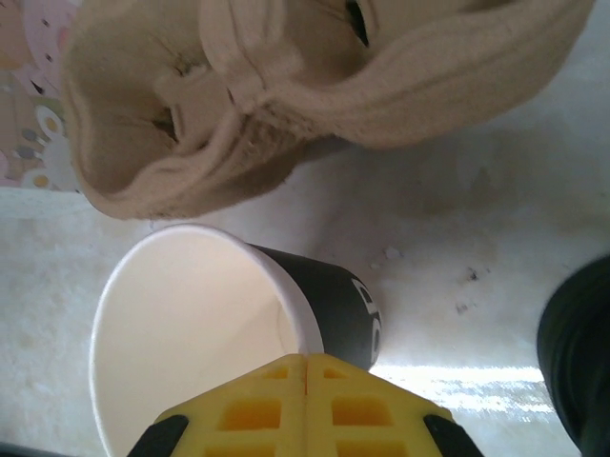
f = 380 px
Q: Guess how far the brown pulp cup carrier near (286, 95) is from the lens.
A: 4.7 inches
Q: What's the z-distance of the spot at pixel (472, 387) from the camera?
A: 7.2 inches
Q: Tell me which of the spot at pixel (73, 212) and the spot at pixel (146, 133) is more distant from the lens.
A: The spot at pixel (73, 212)
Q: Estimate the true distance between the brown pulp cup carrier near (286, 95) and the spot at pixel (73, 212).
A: 10.6 inches
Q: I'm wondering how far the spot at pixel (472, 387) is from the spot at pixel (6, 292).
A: 16.2 inches
